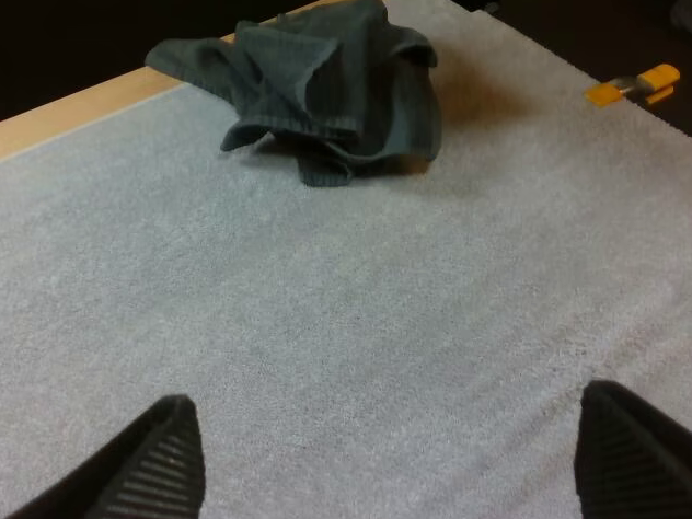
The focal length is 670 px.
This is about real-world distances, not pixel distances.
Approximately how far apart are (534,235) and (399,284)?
0.436 ft

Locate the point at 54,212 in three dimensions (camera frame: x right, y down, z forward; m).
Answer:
(-0.247, -0.039, 0.576)

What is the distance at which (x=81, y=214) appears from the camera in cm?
57.6

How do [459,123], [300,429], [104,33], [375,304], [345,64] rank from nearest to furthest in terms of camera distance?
[300,429] → [375,304] → [345,64] → [459,123] → [104,33]

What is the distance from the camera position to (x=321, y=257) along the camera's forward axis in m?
0.554

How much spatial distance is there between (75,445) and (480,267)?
0.331 m

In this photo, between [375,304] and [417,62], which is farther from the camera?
[417,62]

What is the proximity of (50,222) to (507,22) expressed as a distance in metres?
0.554

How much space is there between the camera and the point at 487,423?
46.4 centimetres

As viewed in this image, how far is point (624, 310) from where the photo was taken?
1.737 ft

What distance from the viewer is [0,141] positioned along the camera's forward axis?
62.9 centimetres

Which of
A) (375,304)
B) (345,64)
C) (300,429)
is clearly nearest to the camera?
(300,429)

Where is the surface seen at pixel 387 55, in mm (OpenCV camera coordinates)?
(38, -187, 614)

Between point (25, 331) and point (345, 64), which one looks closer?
point (25, 331)

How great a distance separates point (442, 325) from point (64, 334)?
284 millimetres

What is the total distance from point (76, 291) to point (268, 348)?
0.523 ft

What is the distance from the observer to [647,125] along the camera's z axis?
0.679 m

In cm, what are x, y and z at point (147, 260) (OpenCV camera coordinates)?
(-16.1, 0.1, 54.7)

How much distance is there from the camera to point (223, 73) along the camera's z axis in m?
0.663

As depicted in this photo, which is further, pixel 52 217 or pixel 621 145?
pixel 621 145

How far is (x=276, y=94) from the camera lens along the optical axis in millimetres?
621

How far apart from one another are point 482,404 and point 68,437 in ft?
0.930

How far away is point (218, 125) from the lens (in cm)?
65.5
